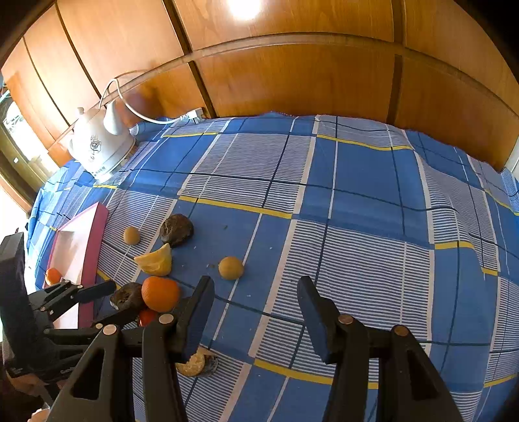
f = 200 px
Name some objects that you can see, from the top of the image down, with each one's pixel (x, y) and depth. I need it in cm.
1. dark brown dried mushroom: [177, 228]; 22.3 cm
2. yellow lemon wedge: [158, 262]; 19.8 cm
3. red tomato: [146, 316]; 17.1 cm
4. beige cookie piece: [195, 365]; 13.6 cm

